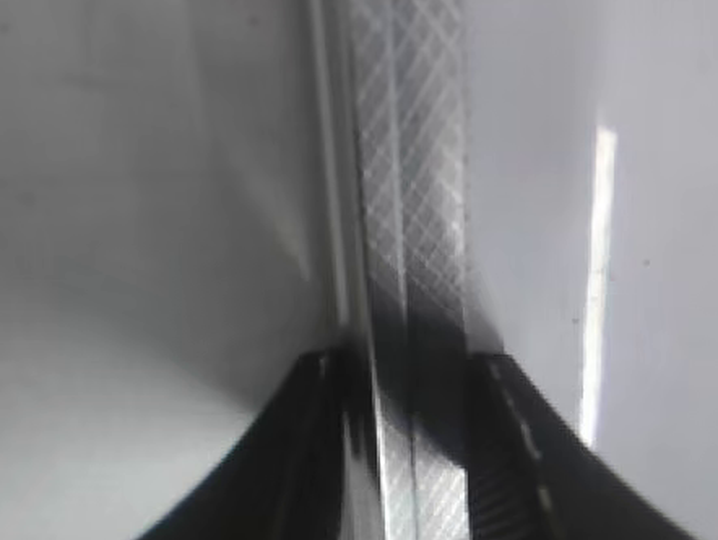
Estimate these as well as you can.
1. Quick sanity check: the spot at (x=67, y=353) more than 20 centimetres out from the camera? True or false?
False.
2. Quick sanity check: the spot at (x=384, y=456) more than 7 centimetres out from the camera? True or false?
True.
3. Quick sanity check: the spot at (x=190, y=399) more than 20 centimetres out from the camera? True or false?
False.
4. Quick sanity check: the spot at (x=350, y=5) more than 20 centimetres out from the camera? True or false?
False.
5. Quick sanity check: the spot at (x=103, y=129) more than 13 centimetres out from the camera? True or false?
False.
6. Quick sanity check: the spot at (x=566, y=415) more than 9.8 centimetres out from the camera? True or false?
True.
